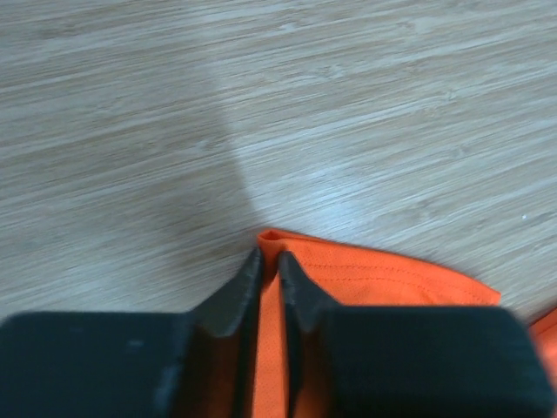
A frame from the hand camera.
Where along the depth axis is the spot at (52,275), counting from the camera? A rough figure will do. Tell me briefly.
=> Around 0.13 m.
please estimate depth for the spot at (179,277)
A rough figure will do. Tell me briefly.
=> Around 0.15 m.
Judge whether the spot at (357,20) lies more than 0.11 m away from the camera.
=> Yes
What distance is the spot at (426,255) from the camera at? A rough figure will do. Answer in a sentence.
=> Its depth is about 0.18 m.
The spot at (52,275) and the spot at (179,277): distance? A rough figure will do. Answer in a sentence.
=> I'd say 0.05 m.
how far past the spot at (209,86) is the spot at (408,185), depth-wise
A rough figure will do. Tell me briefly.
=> by 0.04 m
